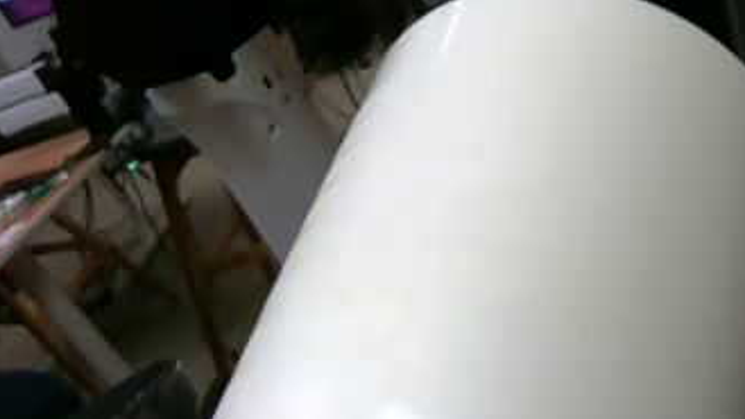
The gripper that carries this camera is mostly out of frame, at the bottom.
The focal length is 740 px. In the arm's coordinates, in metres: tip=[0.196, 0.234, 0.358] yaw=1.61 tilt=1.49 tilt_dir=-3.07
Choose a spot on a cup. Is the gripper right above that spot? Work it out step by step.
Cup: at (531, 248)
Spot straight below the gripper: (475, 399)
Gap right in the picture ≈ 0.015 m
Gap up in the picture ≈ -0.005 m, after correcting for the viewing angle (in raw pixels, the point is above the landing spot)
Picture right, in the arm's axes = (cos(yaw), sin(yaw)) = (cos(1.61), sin(1.61)) = (-0.039, 0.999)
Picture up, in the arm's axes = (-sin(yaw), cos(yaw)) = (-0.999, -0.039)
Move = gap right × picture right + gap up × picture up = 0.015 × (-0.039, 0.999) + (-0.005) × (-0.999, -0.039) = (0.004, 0.015) m
Goal = tip + move = (0.196, 0.234) + (0.004, 0.015) = (0.200, 0.249) m
Distance to move = √(0.004² + 0.015²) = 0.016 m
Lined up (within 0.02 m)? 0.016 < 0.02, so yes
